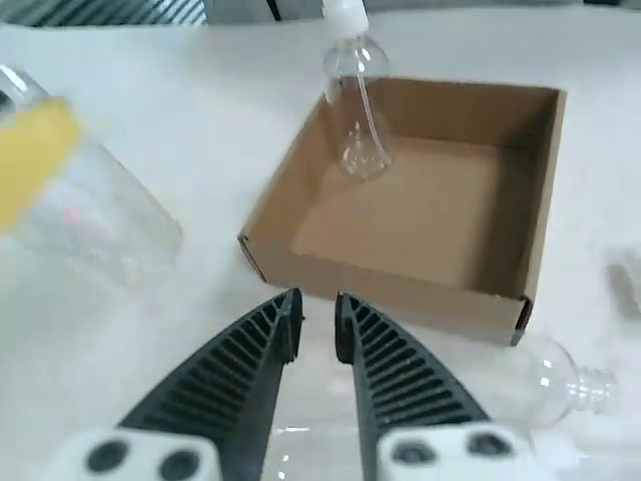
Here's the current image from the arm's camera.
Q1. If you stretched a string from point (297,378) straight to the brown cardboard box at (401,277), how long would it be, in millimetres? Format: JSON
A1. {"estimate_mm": 89}

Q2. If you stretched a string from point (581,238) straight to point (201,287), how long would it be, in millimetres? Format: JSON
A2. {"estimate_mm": 250}

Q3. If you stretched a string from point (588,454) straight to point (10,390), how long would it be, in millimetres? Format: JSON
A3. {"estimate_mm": 334}

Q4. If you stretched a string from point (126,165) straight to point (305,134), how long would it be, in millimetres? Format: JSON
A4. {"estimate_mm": 192}

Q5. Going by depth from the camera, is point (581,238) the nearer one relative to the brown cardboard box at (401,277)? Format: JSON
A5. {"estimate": false}

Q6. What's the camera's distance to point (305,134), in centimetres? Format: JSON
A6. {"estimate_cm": 30.8}

